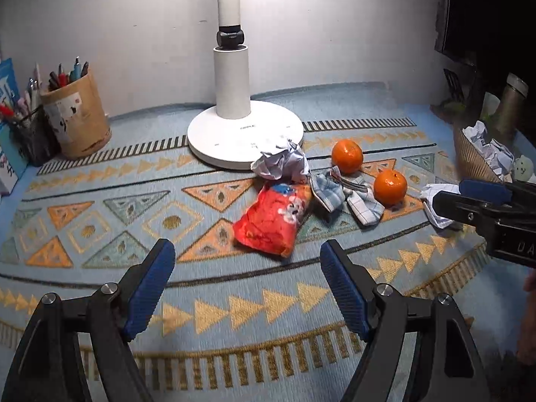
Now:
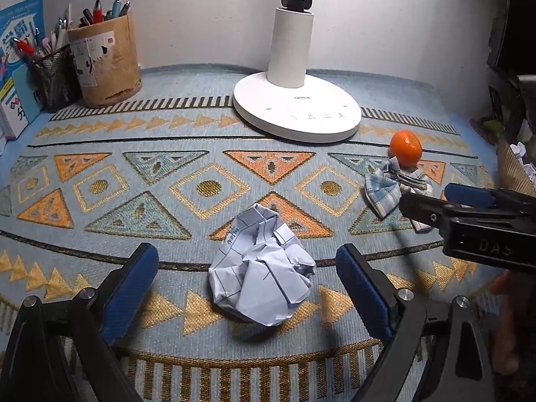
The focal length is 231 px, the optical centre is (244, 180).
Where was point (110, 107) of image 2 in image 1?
[87, 158]
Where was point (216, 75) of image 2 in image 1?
[174, 115]
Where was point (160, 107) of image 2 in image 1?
[128, 154]
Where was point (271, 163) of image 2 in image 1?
[220, 193]
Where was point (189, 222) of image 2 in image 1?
hidden
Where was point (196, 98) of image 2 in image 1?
[158, 141]
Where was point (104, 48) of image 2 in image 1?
[73, 109]
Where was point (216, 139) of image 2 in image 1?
[175, 179]
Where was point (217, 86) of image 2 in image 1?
[175, 126]
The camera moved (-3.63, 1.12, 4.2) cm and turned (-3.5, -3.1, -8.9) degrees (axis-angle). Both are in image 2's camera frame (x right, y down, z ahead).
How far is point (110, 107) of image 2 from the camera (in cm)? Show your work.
In image 1: (87, 158)
Lens distortion: too large to triangulate
Depth by eye ~ 26.9 cm
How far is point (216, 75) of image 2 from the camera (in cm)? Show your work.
In image 1: (174, 115)
Lens distortion: too large to triangulate
Depth by eye ~ 32.7 cm
